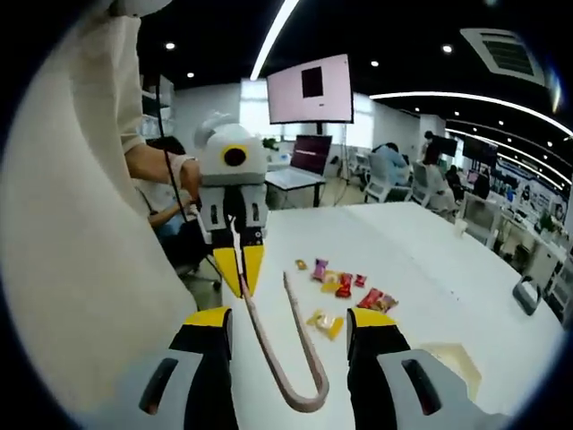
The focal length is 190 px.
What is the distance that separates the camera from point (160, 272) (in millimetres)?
227

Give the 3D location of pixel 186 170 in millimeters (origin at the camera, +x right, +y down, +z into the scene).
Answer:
(-149, -75, 240)

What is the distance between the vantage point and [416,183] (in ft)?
7.17

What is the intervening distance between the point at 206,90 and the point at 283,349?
510.5 cm

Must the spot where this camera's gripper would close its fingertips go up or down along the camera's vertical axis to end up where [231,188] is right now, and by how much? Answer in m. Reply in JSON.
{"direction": "up", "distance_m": 0.095}

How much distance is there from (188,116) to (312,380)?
5.08 metres

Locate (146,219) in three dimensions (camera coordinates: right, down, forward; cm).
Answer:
(-22.5, -0.4, 23.7)

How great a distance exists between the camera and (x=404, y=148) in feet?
16.66

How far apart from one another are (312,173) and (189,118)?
4.29 m

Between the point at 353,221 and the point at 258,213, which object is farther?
the point at 353,221

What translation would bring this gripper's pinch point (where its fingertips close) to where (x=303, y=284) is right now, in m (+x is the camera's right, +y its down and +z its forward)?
(0.022, 0.100, 0.328)

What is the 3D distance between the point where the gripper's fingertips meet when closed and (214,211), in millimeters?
132

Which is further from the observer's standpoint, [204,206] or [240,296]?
[204,206]

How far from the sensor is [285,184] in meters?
0.93

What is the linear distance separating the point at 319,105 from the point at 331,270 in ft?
2.50

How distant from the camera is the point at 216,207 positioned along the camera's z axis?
0.20 meters

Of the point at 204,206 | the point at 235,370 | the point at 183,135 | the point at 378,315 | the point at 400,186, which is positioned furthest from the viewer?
the point at 183,135

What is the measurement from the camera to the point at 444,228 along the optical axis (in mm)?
755

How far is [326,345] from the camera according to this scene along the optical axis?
300 mm

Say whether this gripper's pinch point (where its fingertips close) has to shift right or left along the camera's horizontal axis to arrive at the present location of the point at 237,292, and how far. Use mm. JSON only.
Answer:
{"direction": "left", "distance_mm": 56}

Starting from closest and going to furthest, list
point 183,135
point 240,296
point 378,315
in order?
point 378,315 < point 240,296 < point 183,135

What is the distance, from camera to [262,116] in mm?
4078

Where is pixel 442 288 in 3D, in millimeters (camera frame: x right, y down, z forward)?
(454, 195, 402)

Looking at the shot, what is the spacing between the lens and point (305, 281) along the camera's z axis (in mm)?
463

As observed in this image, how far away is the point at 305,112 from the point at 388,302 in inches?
36.30

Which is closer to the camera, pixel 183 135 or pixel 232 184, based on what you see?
pixel 232 184

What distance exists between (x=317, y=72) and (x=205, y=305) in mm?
1537
